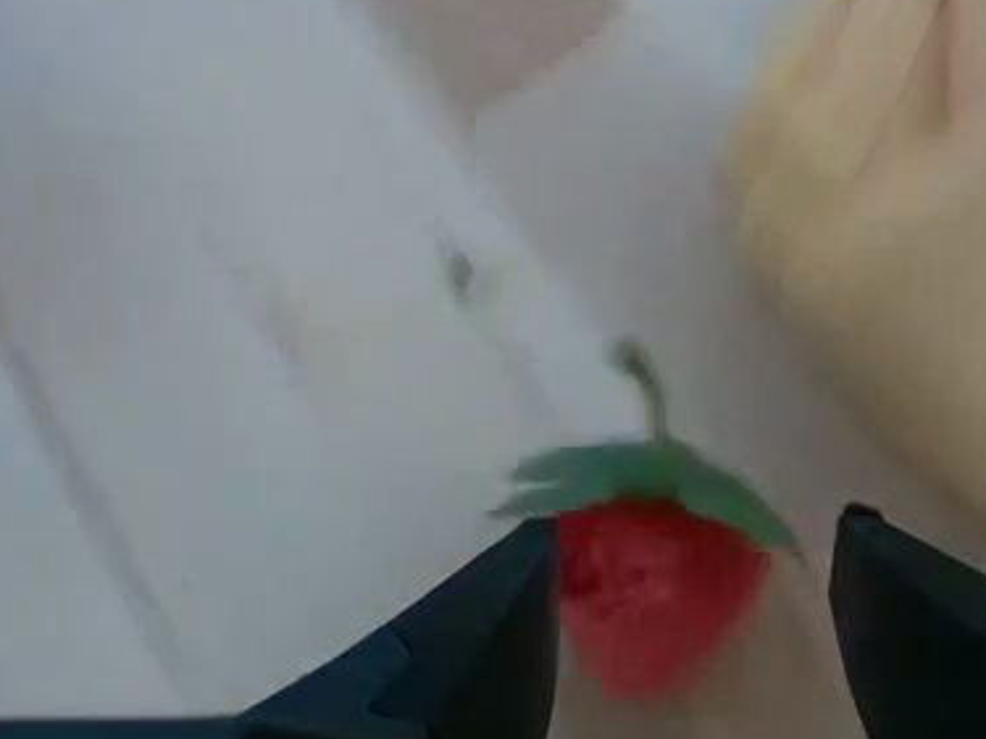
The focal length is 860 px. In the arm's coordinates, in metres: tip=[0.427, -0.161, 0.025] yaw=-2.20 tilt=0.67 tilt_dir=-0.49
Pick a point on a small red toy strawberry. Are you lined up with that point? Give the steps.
Small red toy strawberry: at (669, 529)
Spot straight below the gripper: (692, 564)
Error right in the picture ~ -0.004 m
Error up in the picture ~ 0.005 m
Picture right, in the arm's axes = (cos(yaw), sin(yaw)) = (cos(-2.20), sin(-2.20)) = (-0.589, -0.808)
Picture up, in the arm's axes = (-sin(yaw), cos(yaw)) = (0.808, -0.589)
Move = error right * picture right + error up * picture up = -0.004 * (-0.589, -0.808) + 0.005 * (0.808, -0.589) = (0.006, 0.000) m
New position = tip + move = (0.427, -0.161) + (0.006, 0.000) = (0.433, -0.161) m
Length of the move = sqrt(0.006**2 + 0.000**2) = 0.006 m
Lined up (within 0.02 m)? 0.006 < 0.02, so yes
